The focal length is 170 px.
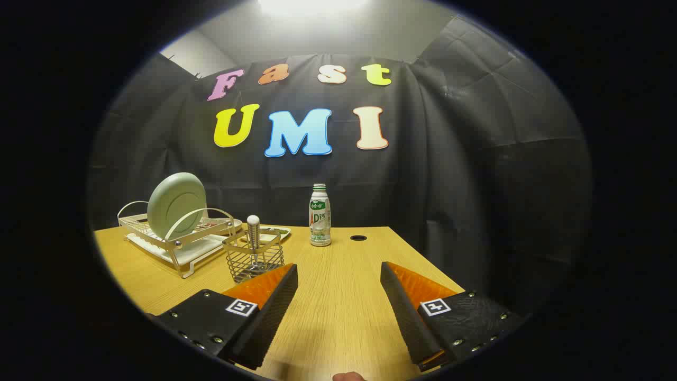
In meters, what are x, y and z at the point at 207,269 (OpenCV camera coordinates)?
(-0.288, 0.173, 0.247)

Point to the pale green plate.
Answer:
[176,205]

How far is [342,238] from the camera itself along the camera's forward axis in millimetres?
547

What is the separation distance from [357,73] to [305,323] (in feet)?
4.25

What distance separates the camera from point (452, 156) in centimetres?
67.5

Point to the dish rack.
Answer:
[174,243]

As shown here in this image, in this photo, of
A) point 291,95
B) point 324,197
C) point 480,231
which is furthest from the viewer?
point 291,95

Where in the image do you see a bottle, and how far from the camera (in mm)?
[320, 215], 472 mm

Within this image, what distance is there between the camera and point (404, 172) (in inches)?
33.07

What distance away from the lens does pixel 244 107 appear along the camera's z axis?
777 millimetres

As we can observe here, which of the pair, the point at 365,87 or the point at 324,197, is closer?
the point at 324,197

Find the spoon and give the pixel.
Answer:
(253, 233)

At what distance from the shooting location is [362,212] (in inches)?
32.77

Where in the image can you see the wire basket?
(254, 259)

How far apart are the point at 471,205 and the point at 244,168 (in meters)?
1.10

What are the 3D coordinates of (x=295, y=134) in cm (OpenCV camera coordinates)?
(-24.9, -37.4, 81.4)

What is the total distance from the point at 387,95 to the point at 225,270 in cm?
115.9

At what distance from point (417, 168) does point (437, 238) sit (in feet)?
1.35

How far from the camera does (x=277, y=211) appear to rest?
0.81m

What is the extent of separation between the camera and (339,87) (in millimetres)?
827

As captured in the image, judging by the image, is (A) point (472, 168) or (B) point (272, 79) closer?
(A) point (472, 168)

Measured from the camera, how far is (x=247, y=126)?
785 millimetres
